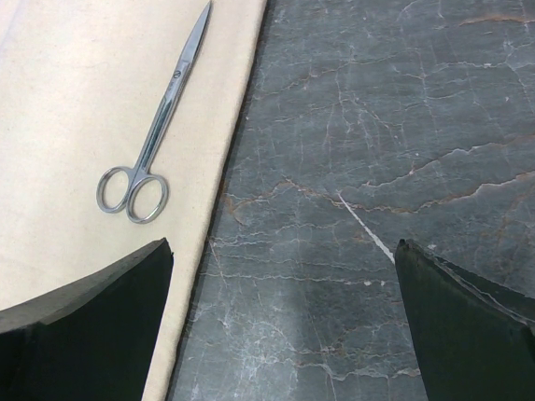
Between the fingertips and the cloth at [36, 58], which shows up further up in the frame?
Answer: the cloth at [36, 58]
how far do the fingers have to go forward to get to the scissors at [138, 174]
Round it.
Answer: 9 centimeters
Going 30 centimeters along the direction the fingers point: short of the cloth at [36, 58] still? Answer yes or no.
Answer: no
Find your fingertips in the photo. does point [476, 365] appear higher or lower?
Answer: lower
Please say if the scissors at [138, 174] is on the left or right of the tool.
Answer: left
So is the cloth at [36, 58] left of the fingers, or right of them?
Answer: left
